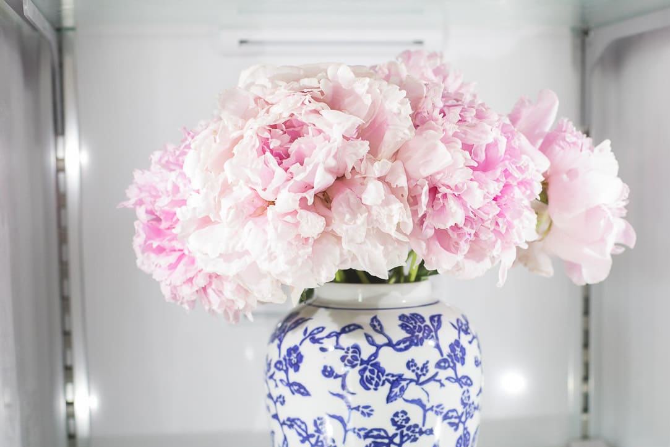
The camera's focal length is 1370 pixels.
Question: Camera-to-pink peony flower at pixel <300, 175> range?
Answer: 31.2 inches.

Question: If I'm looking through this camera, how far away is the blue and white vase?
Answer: 35.0 inches.

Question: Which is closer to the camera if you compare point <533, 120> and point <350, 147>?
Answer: Point <350, 147>.

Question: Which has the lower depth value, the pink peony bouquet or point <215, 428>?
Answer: The pink peony bouquet.

